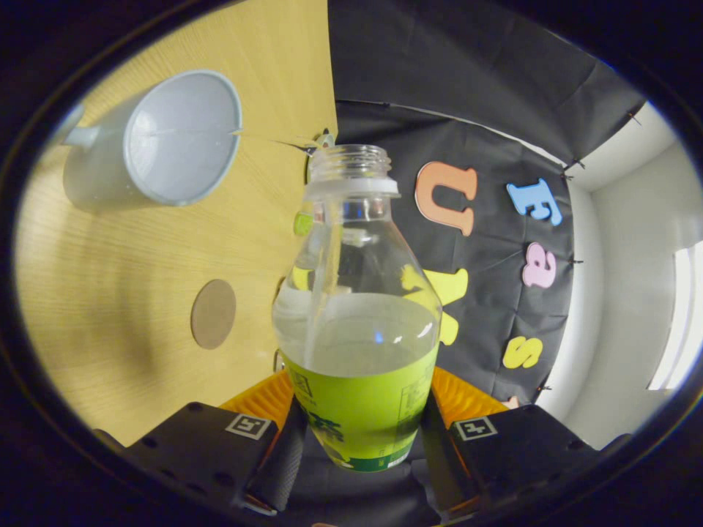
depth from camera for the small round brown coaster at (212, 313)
About 0.330 metres.
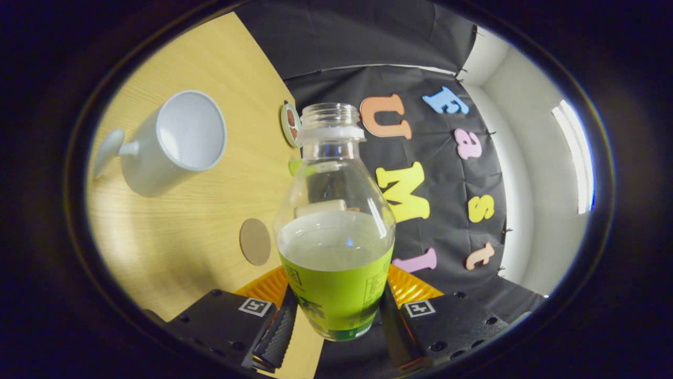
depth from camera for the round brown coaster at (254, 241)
About 0.336 metres.
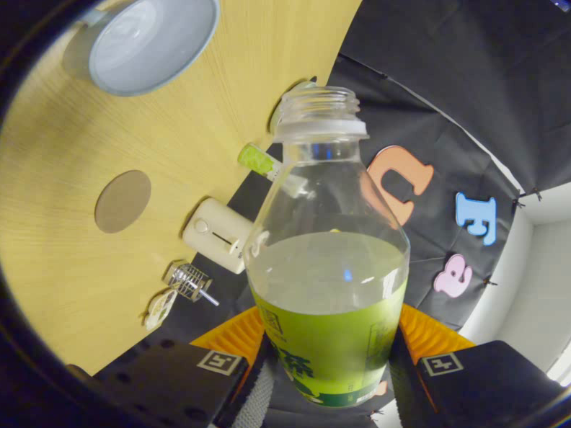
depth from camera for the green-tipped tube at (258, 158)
About 0.563 metres.
